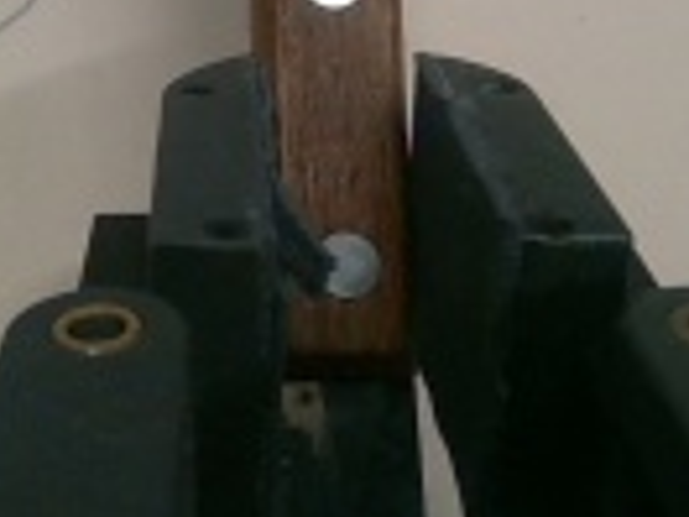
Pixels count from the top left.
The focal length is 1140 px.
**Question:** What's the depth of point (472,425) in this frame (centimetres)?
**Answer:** I'd estimate 8.7 cm.

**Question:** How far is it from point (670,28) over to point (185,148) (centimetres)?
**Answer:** Just about 9.2 cm.

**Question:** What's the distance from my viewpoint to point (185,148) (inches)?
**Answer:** Roughly 3.4 in.

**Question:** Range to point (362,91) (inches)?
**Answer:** Looks like 4.0 in.

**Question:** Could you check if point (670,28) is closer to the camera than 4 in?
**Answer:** nope

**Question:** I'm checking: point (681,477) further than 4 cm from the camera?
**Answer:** yep

